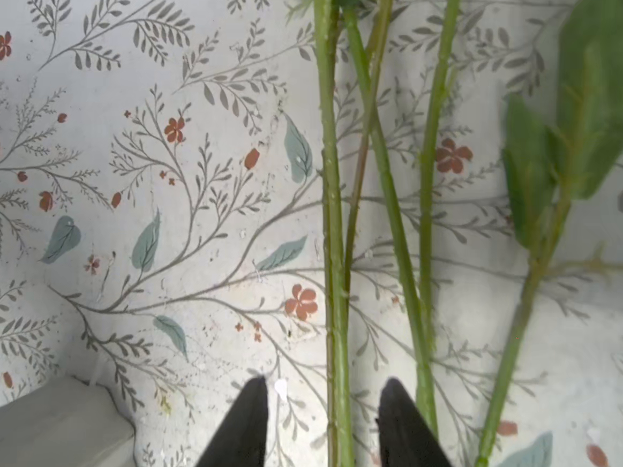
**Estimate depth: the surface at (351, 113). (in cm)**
roughly 15.9 centimeters

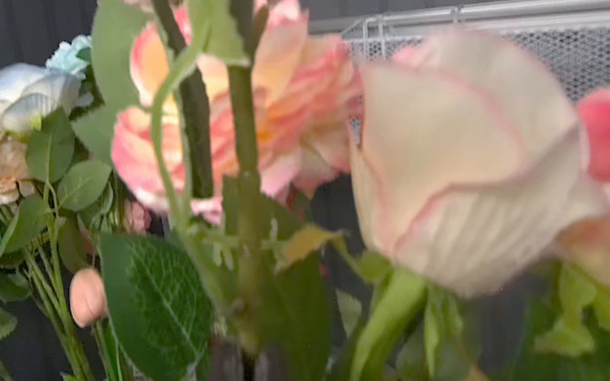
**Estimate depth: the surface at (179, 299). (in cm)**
roughly 16.3 centimeters

